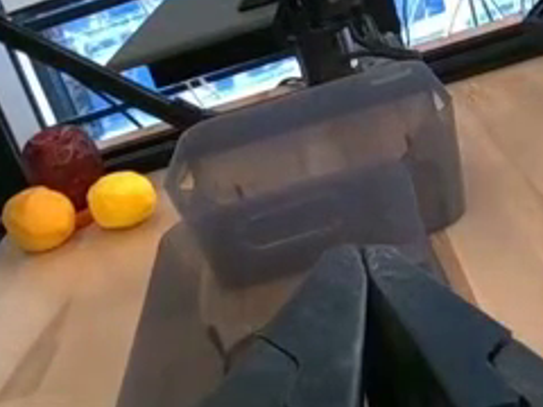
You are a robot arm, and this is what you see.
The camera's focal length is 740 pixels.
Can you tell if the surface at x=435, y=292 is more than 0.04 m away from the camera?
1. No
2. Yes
2
